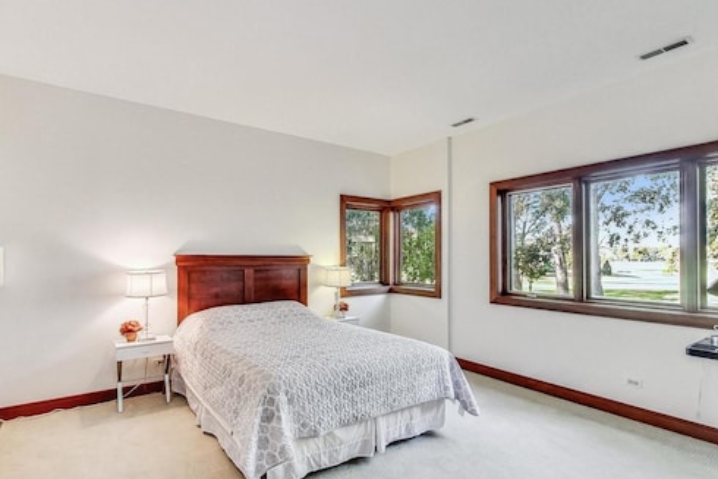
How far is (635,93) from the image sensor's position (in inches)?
137

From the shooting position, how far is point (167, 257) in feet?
12.0

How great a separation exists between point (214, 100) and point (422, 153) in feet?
9.03

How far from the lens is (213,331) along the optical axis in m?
3.21

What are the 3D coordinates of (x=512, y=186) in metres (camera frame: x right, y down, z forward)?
(1.55, -0.53, 4.29)

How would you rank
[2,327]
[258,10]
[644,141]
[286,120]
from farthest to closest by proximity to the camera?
[286,120], [644,141], [2,327], [258,10]

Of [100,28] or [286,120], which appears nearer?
[100,28]

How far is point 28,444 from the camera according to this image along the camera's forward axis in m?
2.40

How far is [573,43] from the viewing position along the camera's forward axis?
2.92 metres

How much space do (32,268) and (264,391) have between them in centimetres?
243

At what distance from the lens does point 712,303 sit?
3.19 metres

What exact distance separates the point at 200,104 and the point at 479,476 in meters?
3.78

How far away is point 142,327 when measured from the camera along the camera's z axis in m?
3.37

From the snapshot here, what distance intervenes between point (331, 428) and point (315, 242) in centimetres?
282

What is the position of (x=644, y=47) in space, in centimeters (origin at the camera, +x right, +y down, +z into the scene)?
(195, -132, 304)

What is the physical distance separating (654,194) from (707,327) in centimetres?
110

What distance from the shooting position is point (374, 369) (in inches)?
100

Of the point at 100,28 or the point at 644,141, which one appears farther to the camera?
the point at 644,141

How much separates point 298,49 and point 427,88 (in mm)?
1270

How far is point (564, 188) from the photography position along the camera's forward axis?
405 centimetres

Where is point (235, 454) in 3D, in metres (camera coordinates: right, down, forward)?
(-0.76, 1.32, 2.24)

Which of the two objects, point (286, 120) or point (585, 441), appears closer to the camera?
point (585, 441)

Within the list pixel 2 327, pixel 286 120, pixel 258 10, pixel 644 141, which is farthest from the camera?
pixel 286 120
